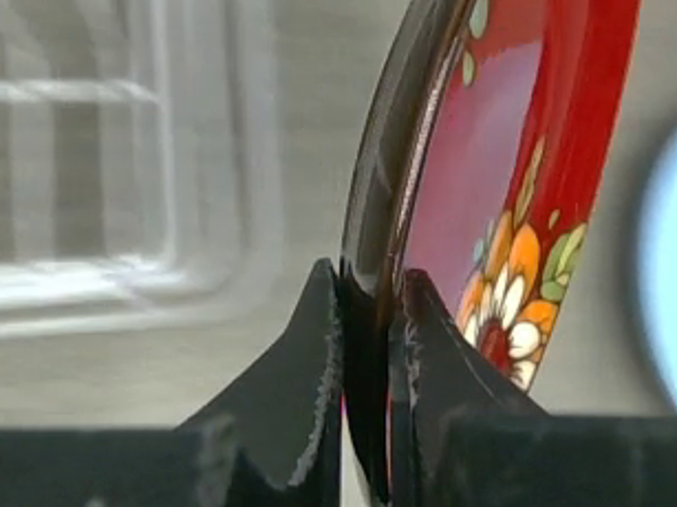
Distance of point [303, 42] from the lens (mm)? No need to be exact.

Maybe 360 millimetres.

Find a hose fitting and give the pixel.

I can't answer that: there isn't a hose fitting in the photo.

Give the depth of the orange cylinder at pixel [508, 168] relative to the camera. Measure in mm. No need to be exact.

I can't spot any orange cylinder.

Which one's further back, point [298, 69] or point [287, 406]?

Point [298, 69] is further away.

Point to a plate, then give the depth in mm.

[534, 58], 173 millimetres

